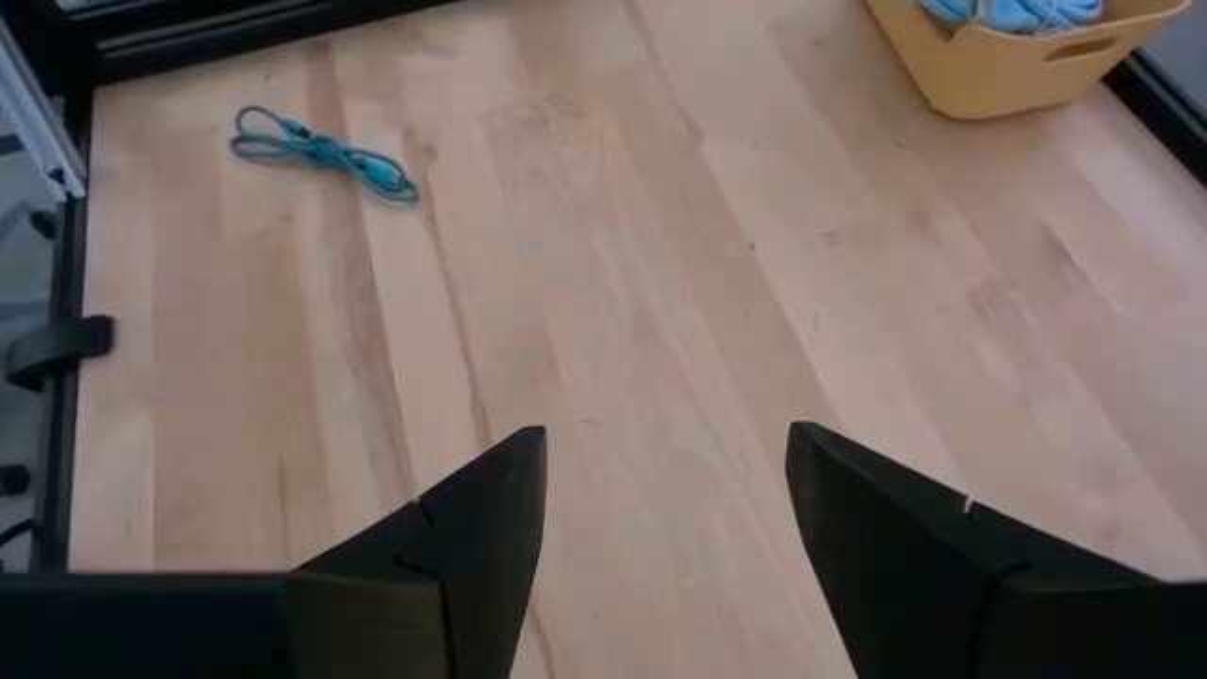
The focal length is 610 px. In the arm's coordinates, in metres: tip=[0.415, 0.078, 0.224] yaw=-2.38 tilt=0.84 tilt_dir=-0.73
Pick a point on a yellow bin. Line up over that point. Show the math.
Yellow bin: at (991, 74)
Going straight down, the gripper lands at: (665, 585)
Error right in the image: about 0.221 m
Error up in the image: about 0.299 m
Image right, in the arm's axes = (cos(yaw), sin(yaw)) = (cos(-2.38), sin(-2.38)) = (-0.724, -0.690)
Image up, in the arm's axes = (-sin(yaw), cos(yaw)) = (0.690, -0.724)
Move = error right * image right + error up * image up = 0.221 * (-0.724, -0.690) + 0.299 * (0.690, -0.724) = (0.046, -0.369) m
Goal = tip + move = (0.415, 0.078) + (0.046, -0.369) = (0.461, -0.291) m
Distance to move = sqrt(0.046^2 + (-0.369)^2) = 0.372 m
Lined up before moving (within 0.02 m)? 0.372 >= 0.02, so no
